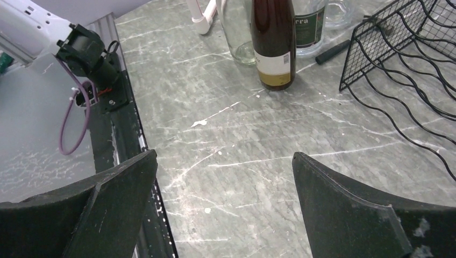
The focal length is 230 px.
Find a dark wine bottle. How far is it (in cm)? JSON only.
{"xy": [272, 24], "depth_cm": 34.8}
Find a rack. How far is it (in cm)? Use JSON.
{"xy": [421, 29], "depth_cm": 43.9}
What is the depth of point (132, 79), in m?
0.595
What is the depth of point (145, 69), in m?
0.601
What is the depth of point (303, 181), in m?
0.126
